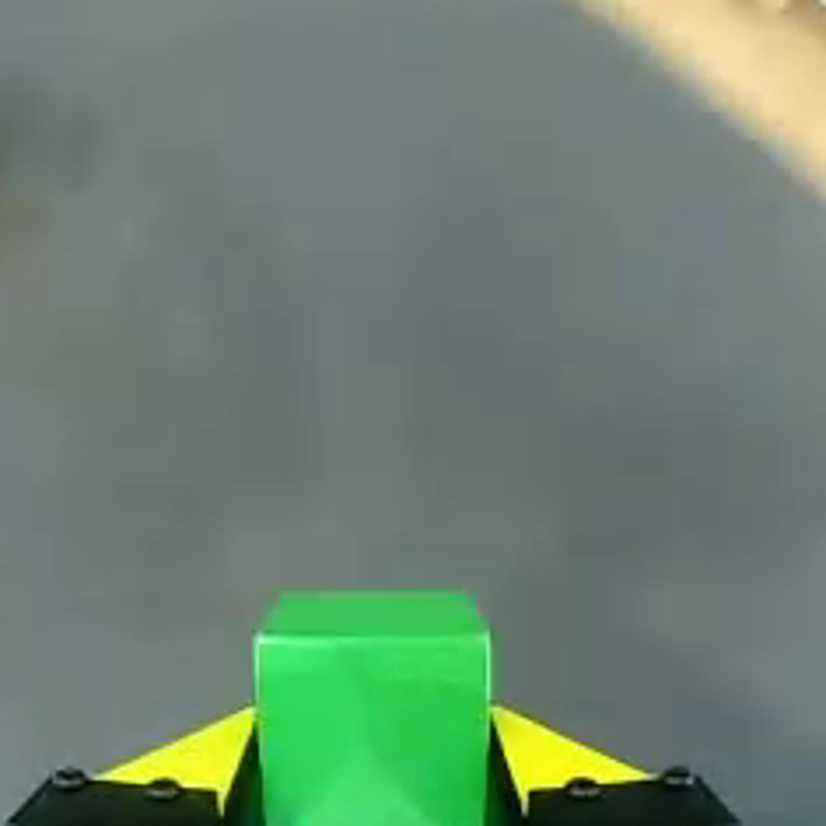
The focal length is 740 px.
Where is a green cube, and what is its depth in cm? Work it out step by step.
Pixel: (372, 684)
Edges: (257, 715), (488, 715)
Apparent size = 488 − 257 = 231 px
Actual size ≈ 3.2 cm
Distance from the camera = focal length × actual size / apparent size = 740 × 3.2 / 231 = 10.3 cm
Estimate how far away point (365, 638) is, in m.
0.097
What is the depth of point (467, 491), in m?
0.166
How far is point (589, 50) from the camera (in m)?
0.179
